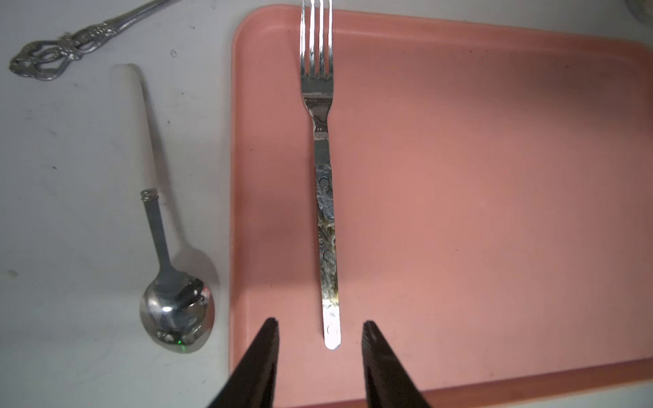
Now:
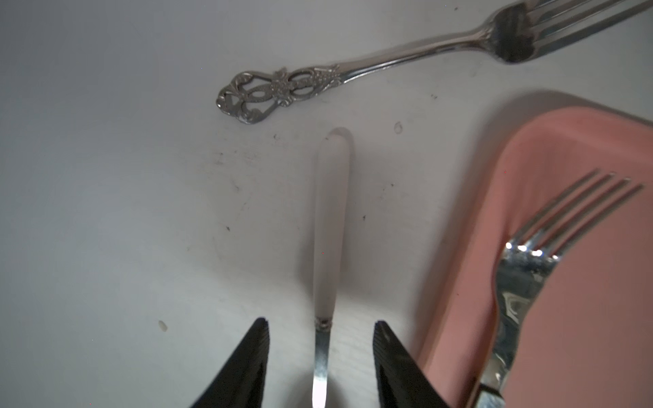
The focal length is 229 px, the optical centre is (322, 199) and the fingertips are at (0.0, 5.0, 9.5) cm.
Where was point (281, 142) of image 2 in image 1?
[83, 87]
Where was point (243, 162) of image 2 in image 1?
[53, 111]
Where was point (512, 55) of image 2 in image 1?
out of view
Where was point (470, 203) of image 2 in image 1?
[240, 87]
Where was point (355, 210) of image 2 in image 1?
[159, 119]
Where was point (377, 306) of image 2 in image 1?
[204, 184]
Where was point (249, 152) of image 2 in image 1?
[56, 102]
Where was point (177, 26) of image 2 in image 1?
out of view
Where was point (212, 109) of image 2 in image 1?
[10, 75]
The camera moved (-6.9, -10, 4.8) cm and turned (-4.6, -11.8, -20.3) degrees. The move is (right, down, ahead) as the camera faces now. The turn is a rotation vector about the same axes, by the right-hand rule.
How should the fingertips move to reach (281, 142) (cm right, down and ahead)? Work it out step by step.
Match in image 1: (83, 87)
Lens distortion: small
Without the rotation = (83, 87) rotated by (4.6, 11.8, 20.3) degrees = (203, 21)
Disparity in y = 21 − 142 = -121 px
Pixels from centre = 21 − 199 = -178 px
Depth = (focal length × move down − pixels from centre × move ahead) ÷ disparity = (229 × (-10) − (-178) × 4.8) ÷ (-121) = (-2290 − (-854.4)) ÷ (-121) = -1435.6 ÷ (-121) = 11.9 cm
Right of the camera ≈ -2.1 cm
Down from the camera ≈ -2.8 cm
Offset = (right, down, depth) − fingertips = (-2.1, -2.8, 11.9) − (0.0, 5.0, 9.5) = (-2.1, -7.8, 2.4) cm
Between the fingers? no
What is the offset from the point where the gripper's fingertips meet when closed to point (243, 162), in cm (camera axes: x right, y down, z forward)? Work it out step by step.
Match in image 1: (53, 111)
Lens distortion: small
Without the rotation = (53, 111) rotated by (4.6, 11.8, 20.3) degrees = (176, 37)
Disparity in y = 37 − 162 = -125 px
Pixels from centre = 37 − 199 = -162 px
Depth = (focal length × move down − pixels from centre × move ahead) ÷ disparity = (229 × (-10) − (-162) × 4.8) ÷ (-125) = (-2290 − (-777.6)) ÷ (-125) = -1512.4 ÷ (-125) = 12.1 cm
Right of the camera ≈ -4.2 cm
Down from the camera ≈ -1.8 cm
Offset = (right, down, depth) − fingertips = (-4.2, -1.8, 12.1) − (0.0, 5.0, 9.5) = (-4.2, -6.8, 2.6) cm
Between the fingers? no
